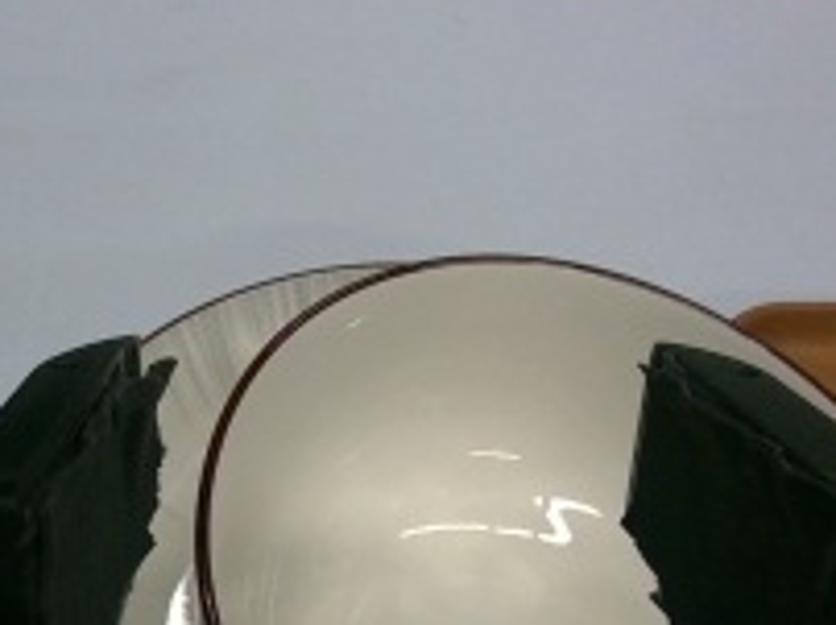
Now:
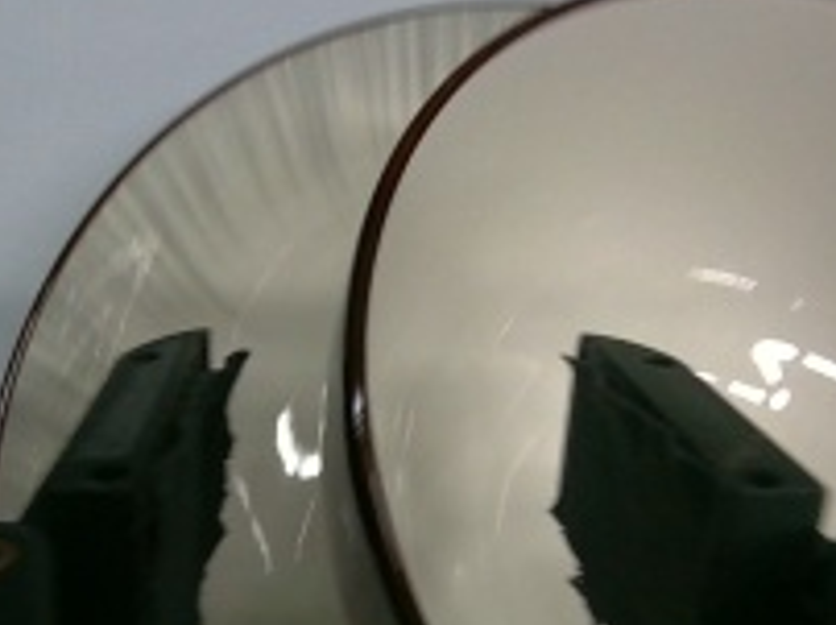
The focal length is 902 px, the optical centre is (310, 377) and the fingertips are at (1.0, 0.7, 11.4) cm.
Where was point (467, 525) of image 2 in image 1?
out of view
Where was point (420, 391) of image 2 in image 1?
[280, 562]
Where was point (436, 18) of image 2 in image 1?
[307, 279]
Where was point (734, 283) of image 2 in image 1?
[520, 459]
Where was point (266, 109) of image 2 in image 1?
[183, 351]
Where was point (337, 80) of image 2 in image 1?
[236, 328]
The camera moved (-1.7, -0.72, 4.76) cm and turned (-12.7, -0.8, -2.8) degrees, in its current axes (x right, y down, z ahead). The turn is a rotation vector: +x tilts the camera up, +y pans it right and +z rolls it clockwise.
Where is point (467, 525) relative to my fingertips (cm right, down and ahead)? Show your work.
In image 1: out of view, so can't triangulate
Estimated depth ≈ 14.6 cm
Right of the camera = (x − centre x) × depth / focal length = (467 − 310) × 14.6 / 902 = 2.5 cm
Down from the camera = (y − centre y) × depth / focal length = (525 − 377) × 14.6 / 902 = 2.4 cm
Offset = (right, down, depth) − fingertips = (2.5, 2.4, 14.6) − (1.0, 0.7, 11.4) = (1.5, 1.7, 3.2) cm
Between the fingers? no
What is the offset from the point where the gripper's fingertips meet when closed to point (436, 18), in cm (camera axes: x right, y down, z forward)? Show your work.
In image 1: (307, 279)
Lens distortion: small
With the camera's turn undone = (307, 279) rotated by (12.7, 0.8, 2.8) degrees = (330, 69)
Disparity in x = 330 − 436 = -106 px
Pixels from centre = 330 − 310 = 20 px
Depth = (focal length × move right − pixels from centre × move ahead) / disparity = (902 × (-1.7) − 20 × 4.76) / (-106) = (-1533.4 − 95.2) / (-106) = -1628.6 / (-106) = 15.4 cm
Right of the camera = (x − centre x) × depth / focal length = (436 − 310) × 15.4 / 902 = 2.2 cm
Down from the camera = (y − centre y) × depth / focal length = (18 − 377) × 15.4 / 902 = -6.1 cm
Offset = (right, down, depth) − fingertips = (2.2, -6.1, 15.4) − (1.0, 0.7, 11.4) = (1.2, -6.8, 4.0) cm
Between the fingers? no
